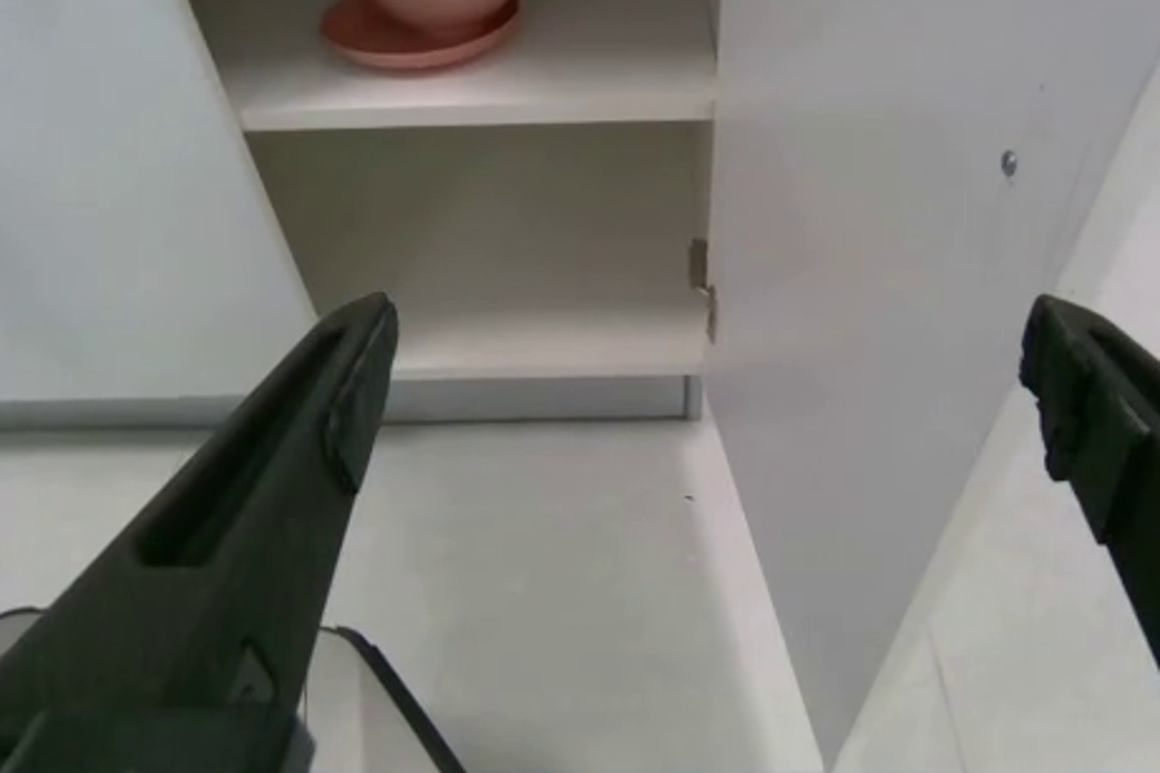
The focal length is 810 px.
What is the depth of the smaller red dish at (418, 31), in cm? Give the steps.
True span ≈ 16.4 cm
Opposite edges: (320, 28), (509, 34)
Span in the image = √((509 − 320)² + (34 − 28)²) = 189 px
Distance from the camera = focal length × true span / span in the image = 810 × 16.4 / 189 = 70.3 cm
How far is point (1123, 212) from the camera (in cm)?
23.1
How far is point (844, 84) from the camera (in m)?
0.388
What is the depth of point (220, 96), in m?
0.600
